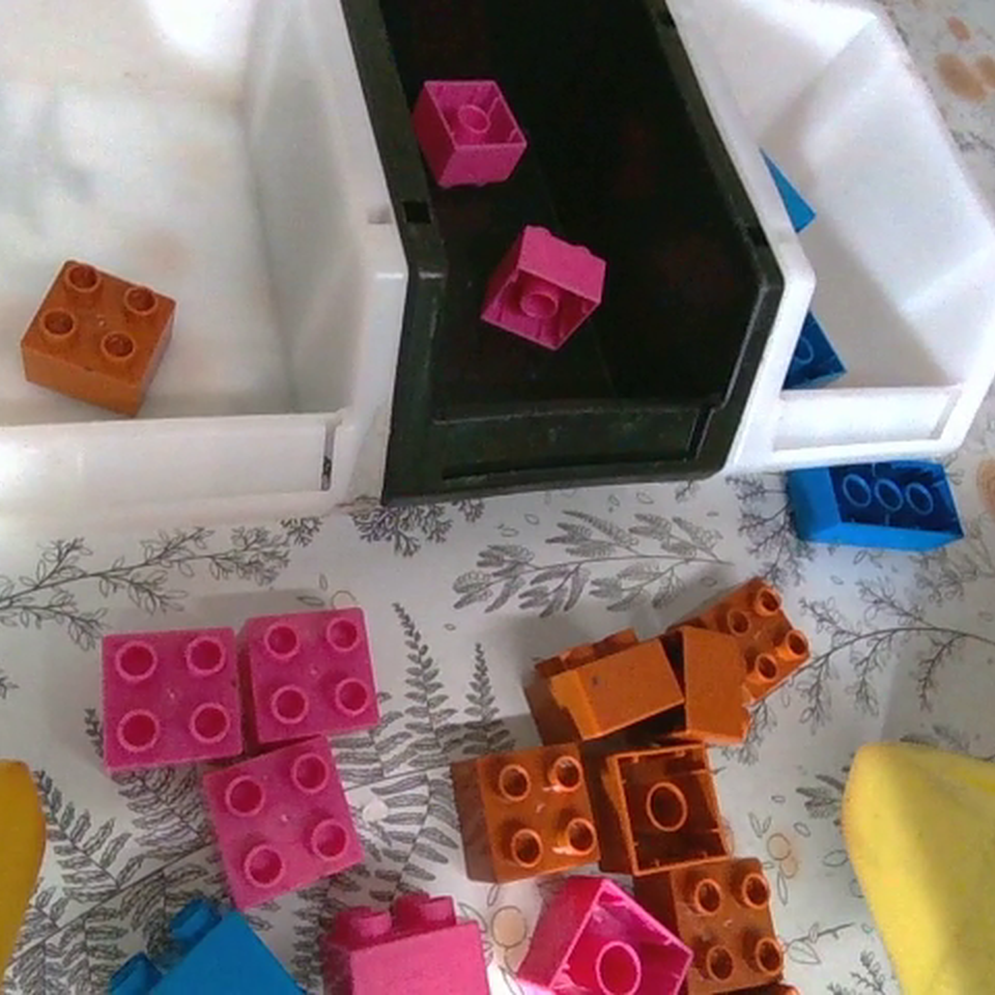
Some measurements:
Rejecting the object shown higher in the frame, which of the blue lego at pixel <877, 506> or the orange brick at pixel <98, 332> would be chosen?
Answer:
The blue lego
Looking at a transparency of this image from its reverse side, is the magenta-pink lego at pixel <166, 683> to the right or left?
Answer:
Right
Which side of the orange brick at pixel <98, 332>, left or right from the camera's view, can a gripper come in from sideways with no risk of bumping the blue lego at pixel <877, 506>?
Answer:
Left
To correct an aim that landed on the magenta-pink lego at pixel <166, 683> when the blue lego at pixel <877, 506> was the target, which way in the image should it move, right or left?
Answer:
Right
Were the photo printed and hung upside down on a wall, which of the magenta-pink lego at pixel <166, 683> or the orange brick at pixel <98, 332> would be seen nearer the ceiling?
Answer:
The magenta-pink lego
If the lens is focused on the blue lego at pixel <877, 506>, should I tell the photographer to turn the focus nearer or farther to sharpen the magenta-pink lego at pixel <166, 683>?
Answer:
Nearer
